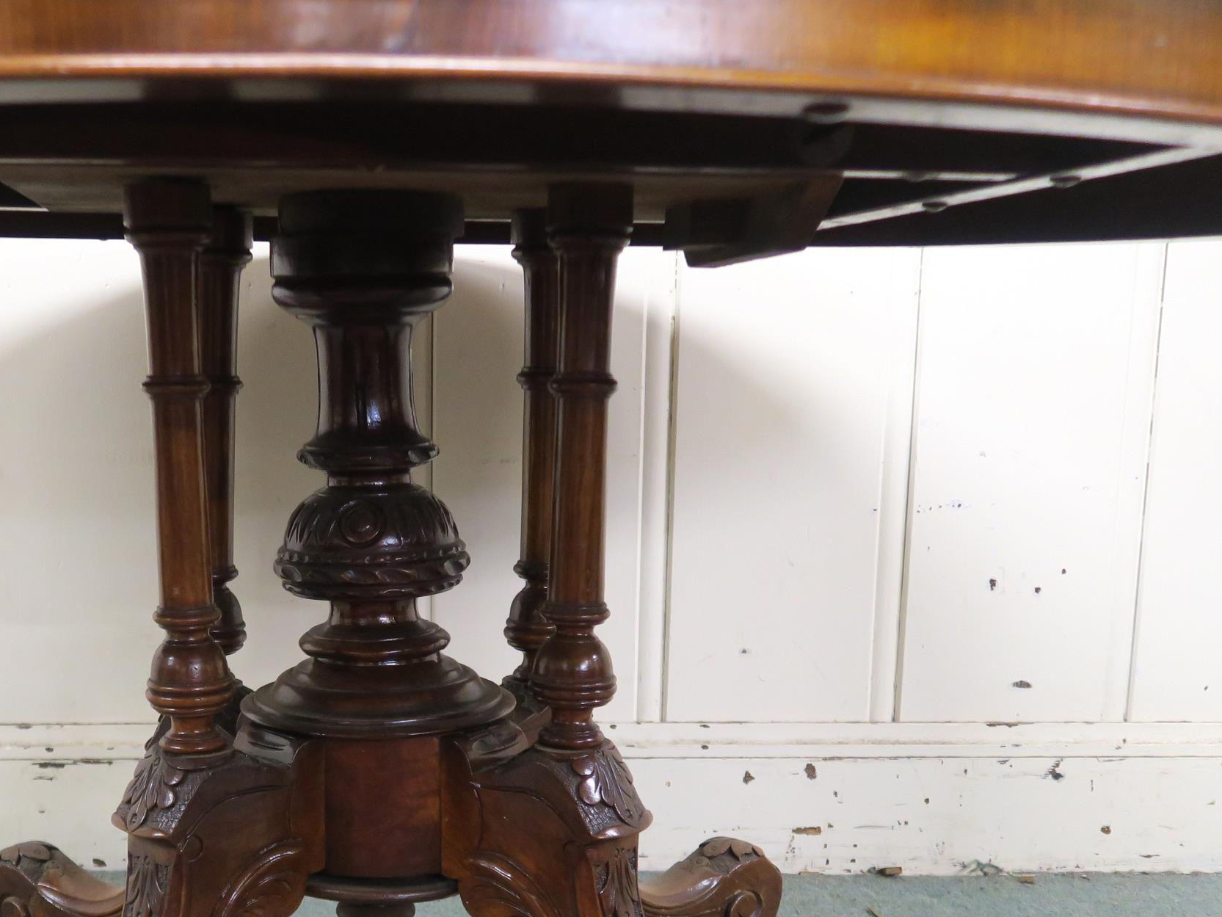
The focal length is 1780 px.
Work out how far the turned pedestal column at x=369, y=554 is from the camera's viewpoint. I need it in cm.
126.9 cm
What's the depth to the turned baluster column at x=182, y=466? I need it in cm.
113.1 cm
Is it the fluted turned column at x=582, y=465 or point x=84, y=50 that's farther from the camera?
the fluted turned column at x=582, y=465
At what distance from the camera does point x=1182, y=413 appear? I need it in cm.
179.4 cm
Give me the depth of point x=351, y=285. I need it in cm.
125.6 cm
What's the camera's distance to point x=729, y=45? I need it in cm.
75.3 cm
